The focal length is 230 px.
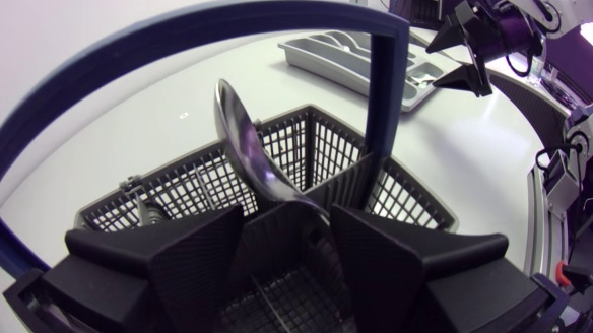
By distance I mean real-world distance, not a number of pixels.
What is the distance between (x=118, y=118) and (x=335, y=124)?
0.53 meters

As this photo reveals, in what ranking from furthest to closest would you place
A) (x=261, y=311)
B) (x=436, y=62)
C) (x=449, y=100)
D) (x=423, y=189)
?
(x=436, y=62)
(x=449, y=100)
(x=261, y=311)
(x=423, y=189)

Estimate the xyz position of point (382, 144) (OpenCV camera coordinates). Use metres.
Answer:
(0.058, -0.014, 0.148)

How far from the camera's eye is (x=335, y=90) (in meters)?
0.44

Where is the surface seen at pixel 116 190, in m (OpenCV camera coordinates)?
(-0.131, 0.019, 0.130)

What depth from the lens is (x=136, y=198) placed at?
0.458 feet

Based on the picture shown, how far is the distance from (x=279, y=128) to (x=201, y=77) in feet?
1.51

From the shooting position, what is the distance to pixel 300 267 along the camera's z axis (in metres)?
0.20

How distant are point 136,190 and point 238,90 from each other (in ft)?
1.21

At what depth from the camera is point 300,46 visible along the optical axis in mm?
550

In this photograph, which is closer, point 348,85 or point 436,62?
point 348,85

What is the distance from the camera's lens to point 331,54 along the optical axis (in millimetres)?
508

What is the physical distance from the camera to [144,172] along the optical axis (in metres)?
0.30

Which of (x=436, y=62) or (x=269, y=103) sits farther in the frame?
(x=436, y=62)

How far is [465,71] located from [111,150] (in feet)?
2.04

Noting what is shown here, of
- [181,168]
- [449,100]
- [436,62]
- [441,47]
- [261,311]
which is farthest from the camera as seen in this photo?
[436,62]

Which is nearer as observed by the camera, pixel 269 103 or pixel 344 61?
pixel 269 103

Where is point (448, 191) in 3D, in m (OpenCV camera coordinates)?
(0.207, 0.036, 0.264)

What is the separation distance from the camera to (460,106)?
41.5cm

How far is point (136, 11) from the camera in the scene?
1.284 ft

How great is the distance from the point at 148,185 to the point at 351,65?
47.8 centimetres

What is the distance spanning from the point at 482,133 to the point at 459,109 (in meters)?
0.09

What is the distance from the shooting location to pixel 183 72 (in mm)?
568
